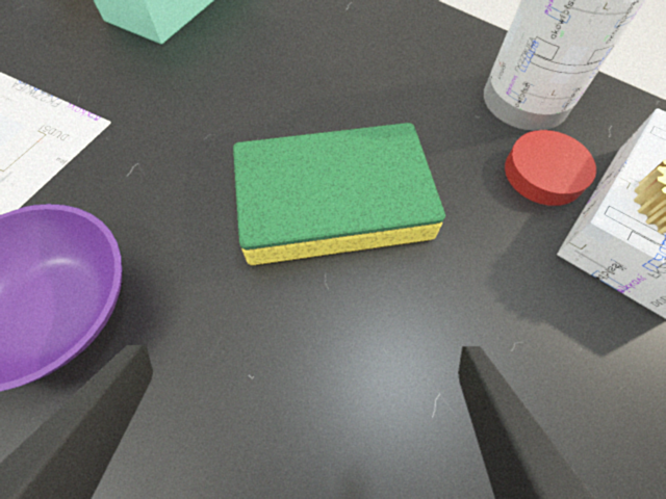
**Taking depth into account, what's the distance between the cap at <549, 167> and the sponge at <334, 192>?**
0.138 metres

**In the actual world, the bowl at <52, 288> is how far from the box at <619, 227>?**
0.300 metres

**Identify whichever of the box at <619, 227> and the cap at <549, 167> lies farther from the camera.**
the cap

**Report the depth value at the bowl at <52, 288>.**
0.220 metres

